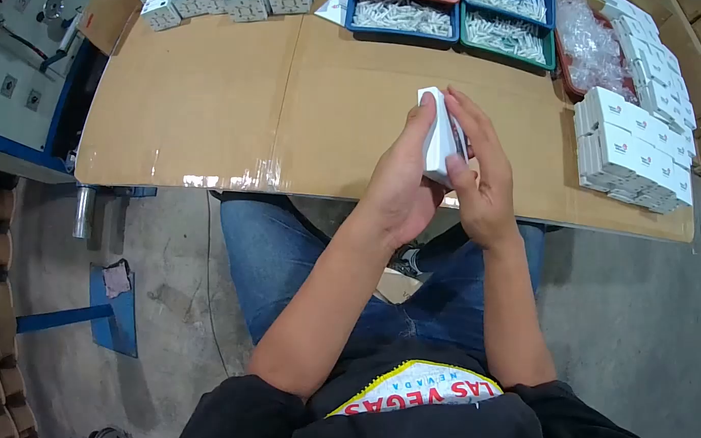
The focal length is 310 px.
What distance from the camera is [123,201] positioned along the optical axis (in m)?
1.24

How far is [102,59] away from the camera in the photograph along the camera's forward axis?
589 millimetres

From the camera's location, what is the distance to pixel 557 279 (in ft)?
3.89

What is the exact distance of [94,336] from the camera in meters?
1.22

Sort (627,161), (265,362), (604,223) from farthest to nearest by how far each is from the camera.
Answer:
1. (604,223)
2. (627,161)
3. (265,362)

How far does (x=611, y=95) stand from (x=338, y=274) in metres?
0.62

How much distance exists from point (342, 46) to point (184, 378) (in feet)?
4.88

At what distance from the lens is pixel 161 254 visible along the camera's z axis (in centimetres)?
126.0

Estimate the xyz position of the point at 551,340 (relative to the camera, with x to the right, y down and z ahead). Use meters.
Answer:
(0.924, 0.554, 1.151)

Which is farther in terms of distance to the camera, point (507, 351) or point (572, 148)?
point (572, 148)

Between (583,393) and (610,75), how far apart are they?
152.2 cm

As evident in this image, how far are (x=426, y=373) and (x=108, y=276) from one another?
1.64m

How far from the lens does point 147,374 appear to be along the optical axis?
1.21 metres

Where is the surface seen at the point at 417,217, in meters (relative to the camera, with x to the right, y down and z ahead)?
(0.063, -0.002, 0.291)

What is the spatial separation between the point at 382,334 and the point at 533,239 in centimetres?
37.0

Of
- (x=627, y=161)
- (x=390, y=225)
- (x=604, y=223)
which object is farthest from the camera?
(x=604, y=223)

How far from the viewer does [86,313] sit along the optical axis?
122.9cm

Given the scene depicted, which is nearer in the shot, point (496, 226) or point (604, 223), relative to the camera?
point (496, 226)

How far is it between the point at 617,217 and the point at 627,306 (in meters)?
1.09

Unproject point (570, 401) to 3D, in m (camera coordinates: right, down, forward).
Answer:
(0.250, 0.208, 0.247)

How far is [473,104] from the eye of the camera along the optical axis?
29.4 centimetres

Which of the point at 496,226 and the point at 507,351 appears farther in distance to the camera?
the point at 507,351

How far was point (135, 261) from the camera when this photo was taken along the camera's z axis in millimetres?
1256
